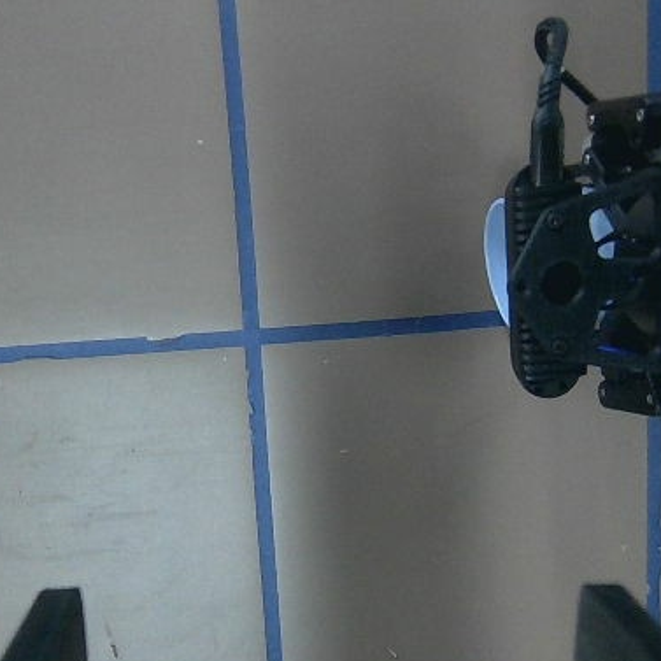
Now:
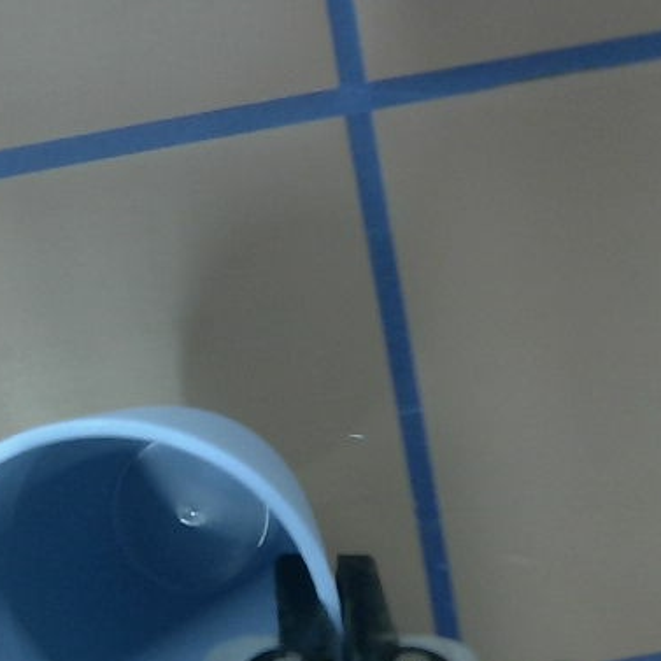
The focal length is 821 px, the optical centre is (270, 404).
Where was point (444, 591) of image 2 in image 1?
[252, 259]
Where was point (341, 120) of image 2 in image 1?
out of view
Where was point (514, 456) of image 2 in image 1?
[305, 167]
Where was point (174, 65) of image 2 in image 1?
out of view
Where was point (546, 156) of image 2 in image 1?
out of view
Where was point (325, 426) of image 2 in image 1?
[181, 132]
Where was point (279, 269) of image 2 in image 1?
[160, 21]
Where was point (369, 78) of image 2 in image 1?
out of view
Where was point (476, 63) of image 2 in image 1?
out of view
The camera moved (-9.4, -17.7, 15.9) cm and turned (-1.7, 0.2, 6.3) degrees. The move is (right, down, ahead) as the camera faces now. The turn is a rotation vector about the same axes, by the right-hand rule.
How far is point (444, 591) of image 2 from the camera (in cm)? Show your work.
Match in image 1: (252, 259)
Lens distortion: small
With the camera's turn undone = (252, 259) rotated by (1.7, -0.2, -6.3) degrees = (232, 237)
Disparity in y = 237 - 591 = -354 px
Pixels from centre = 237 - 404 = -167 px
Depth = (focal length * move down - pixels from centre * move ahead) / disparity = (821 * (-17.7) - (-167) * 15.9) / (-354) = (-14531.7 - (-2655.3)) / (-354) = -11876.4 / (-354) = 33.5 cm
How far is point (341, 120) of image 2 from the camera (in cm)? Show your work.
Match in image 1: out of view, so can't triangulate
Depth by eye: about 30.1 cm
